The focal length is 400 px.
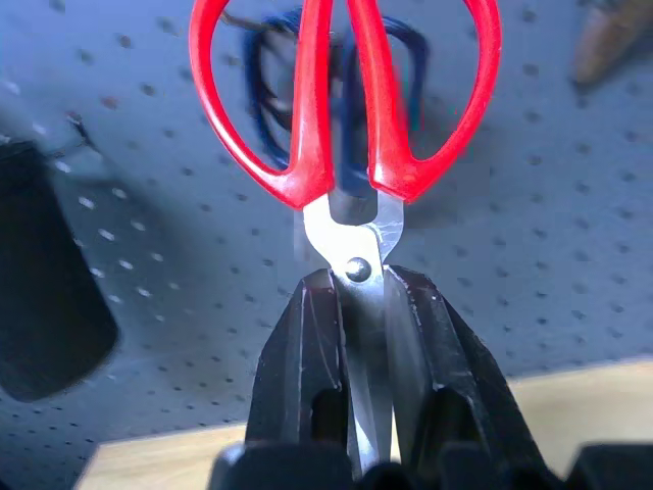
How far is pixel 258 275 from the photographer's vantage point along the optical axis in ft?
0.89

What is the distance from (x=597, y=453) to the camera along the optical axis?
0.163ft

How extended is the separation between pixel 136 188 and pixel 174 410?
0.719 ft

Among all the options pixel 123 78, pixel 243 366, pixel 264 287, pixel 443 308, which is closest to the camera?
pixel 443 308

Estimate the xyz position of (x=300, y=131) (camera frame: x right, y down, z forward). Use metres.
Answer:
(-0.006, -0.028, 0.097)

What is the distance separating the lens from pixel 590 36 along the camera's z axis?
0.625ft

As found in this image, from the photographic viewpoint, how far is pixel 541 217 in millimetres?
240

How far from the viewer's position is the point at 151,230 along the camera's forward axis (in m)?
0.26

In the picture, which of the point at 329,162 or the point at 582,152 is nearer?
the point at 329,162

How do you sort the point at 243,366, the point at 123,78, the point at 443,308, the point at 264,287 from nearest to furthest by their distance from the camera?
1. the point at 443,308
2. the point at 123,78
3. the point at 264,287
4. the point at 243,366

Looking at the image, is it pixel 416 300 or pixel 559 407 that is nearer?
pixel 416 300

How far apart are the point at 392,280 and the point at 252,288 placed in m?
0.20

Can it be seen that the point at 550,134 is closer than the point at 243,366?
Yes

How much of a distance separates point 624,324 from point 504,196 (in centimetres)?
14.0

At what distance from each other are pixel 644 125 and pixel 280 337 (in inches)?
9.33

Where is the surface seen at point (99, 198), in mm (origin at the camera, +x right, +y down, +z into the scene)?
(-141, -30, 249)

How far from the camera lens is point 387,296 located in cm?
9.6

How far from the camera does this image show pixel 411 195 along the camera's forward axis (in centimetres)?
9.7

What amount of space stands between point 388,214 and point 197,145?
165 millimetres

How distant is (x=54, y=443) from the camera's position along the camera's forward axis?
1.350ft

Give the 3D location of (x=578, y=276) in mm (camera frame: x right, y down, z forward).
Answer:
(164, 19, 259)

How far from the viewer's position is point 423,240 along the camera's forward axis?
25.1cm

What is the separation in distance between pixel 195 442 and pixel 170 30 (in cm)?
32.6
